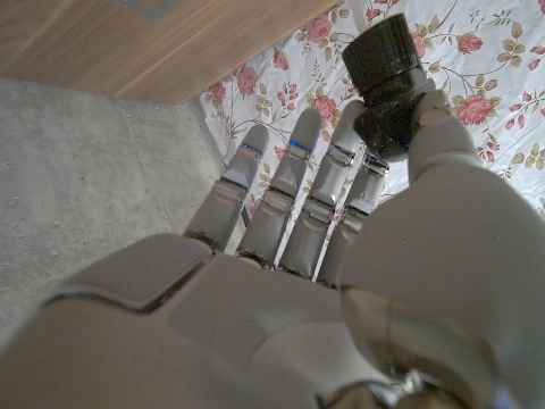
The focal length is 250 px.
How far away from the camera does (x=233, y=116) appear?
69.8 centimetres

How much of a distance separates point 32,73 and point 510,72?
0.821m

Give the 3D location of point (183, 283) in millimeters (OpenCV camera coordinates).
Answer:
(-22, 19, 69)

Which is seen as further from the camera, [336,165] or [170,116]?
[170,116]

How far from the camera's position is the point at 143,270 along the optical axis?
0.070 m

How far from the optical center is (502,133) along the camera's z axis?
450mm

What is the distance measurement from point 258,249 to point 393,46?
0.104m

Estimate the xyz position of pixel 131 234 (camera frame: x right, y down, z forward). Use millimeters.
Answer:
(-268, 55, 543)

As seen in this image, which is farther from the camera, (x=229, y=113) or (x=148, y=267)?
(x=229, y=113)

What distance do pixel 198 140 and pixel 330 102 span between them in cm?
40.1

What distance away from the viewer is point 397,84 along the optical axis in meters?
0.111

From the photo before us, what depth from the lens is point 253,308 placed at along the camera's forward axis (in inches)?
2.59

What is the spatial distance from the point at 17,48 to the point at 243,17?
31.8cm

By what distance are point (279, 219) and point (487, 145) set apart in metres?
0.575

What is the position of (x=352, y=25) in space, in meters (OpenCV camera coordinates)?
(0.174, -0.355, 0.533)

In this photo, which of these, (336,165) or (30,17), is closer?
(336,165)

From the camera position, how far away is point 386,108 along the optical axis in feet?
0.369

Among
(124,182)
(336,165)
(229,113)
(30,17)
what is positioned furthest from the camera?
(229,113)

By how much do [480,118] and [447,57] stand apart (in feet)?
0.439

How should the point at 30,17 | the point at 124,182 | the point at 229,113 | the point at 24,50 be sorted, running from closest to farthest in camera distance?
the point at 30,17
the point at 24,50
the point at 124,182
the point at 229,113

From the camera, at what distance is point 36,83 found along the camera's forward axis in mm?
491

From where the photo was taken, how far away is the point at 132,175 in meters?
0.583

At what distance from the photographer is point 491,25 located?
42.8 cm
